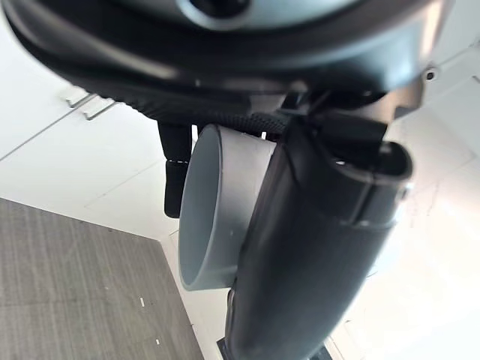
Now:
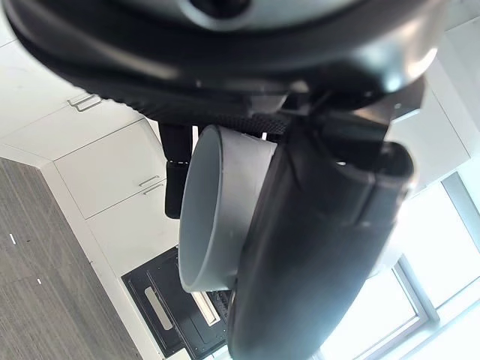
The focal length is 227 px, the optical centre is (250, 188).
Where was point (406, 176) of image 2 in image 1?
on the gripper
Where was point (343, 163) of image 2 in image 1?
on the gripper
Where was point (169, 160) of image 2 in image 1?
on the gripper
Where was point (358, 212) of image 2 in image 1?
on the gripper
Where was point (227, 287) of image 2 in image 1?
on the gripper
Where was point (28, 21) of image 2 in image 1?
on the gripper
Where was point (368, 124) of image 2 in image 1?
on the gripper
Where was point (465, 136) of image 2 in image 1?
out of view
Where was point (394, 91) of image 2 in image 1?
on the gripper
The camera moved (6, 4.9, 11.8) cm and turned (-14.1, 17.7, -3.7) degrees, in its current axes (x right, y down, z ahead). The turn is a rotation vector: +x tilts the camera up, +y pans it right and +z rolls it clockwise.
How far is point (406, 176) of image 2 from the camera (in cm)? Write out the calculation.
Same point in image 1: it moves with the camera, so can't triangulate
Depth by eye ~ 5.0 cm
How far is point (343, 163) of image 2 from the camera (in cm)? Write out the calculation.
Same point in image 1: it moves with the camera, so can't triangulate
Depth by eye ~ 5.1 cm
